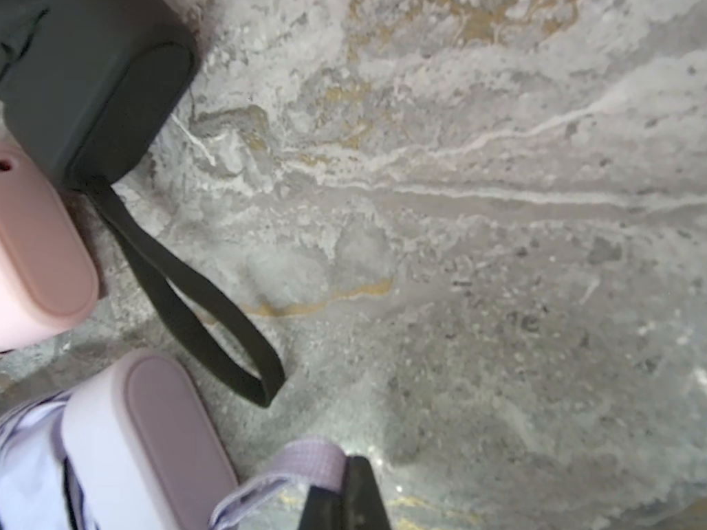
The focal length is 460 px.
The camera's distance to pixel (648,285) comes out to 0.092 m.
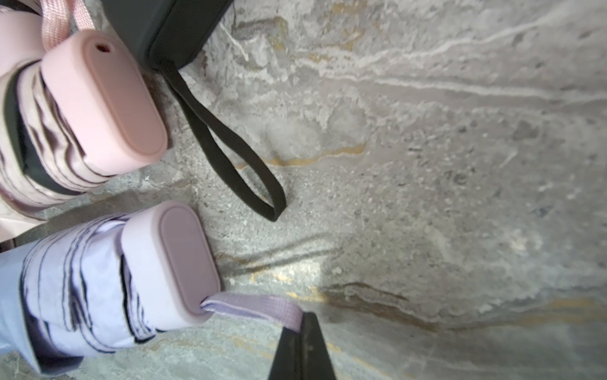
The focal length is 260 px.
The camera's distance to pixel (390,298) comes out to 0.100 m.
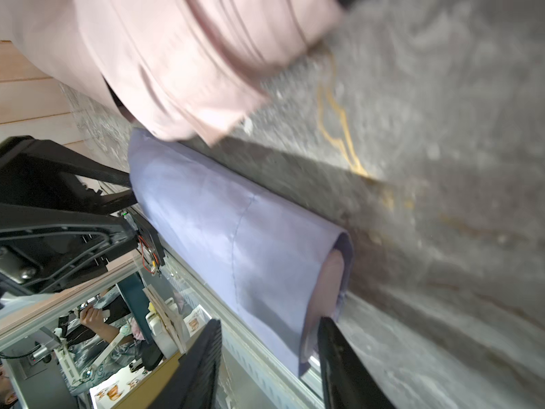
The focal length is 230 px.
The camera's distance to pixel (450,313) comes out to 0.078 m.
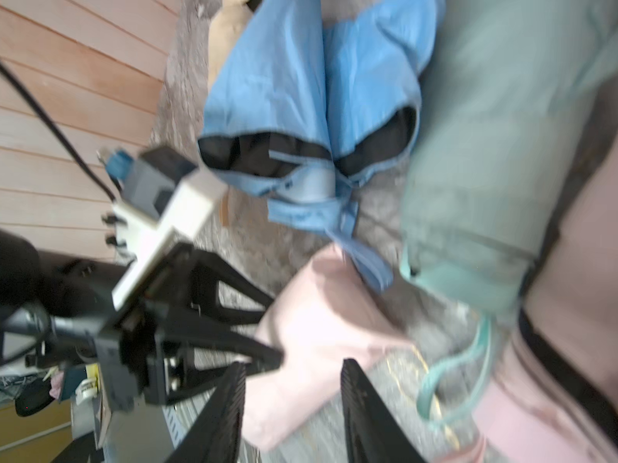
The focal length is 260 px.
The camera's distance to pixel (592,212) comes out to 0.099 m.
